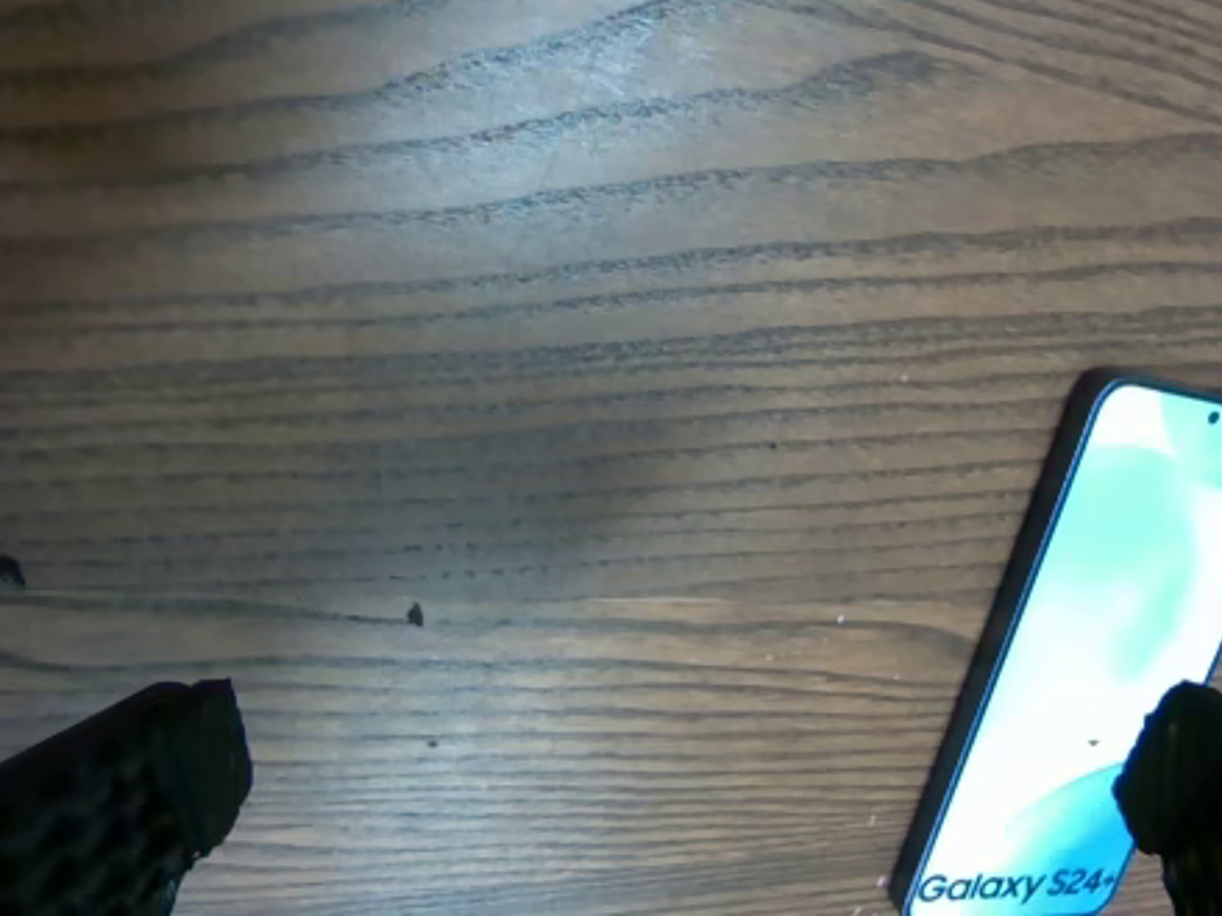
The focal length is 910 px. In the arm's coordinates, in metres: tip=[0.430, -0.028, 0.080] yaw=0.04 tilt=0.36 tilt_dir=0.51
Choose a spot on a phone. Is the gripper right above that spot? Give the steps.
Phone: pixel (1178, 458)
Where the gripper would land: (504, 466)
Gap right in the image ≈ 0.161 m
Gap up in the image ≈ -0.012 m
Image right, in the arm's axes = (cos(yaw), sin(yaw)) = (cos(0.04), sin(0.04)) = (0.999, 0.040)
Image up, in the arm's axes = (-sin(yaw), cos(yaw)) = (-0.040, 0.999)
Move = gap right × image right + gap up × image up = 0.161 × (0.999, 0.040) + (-0.012) × (-0.040, 0.999) = (0.161, -0.006) m
Target = tip + move = (0.430, -0.028) + (0.161, -0.006) = (0.591, -0.034) m
Distance to move = √(0.161² + (-0.006)²) = 0.161 m
Lined up (within 0.02 m)? 0.161 ≥ 0.02, so no
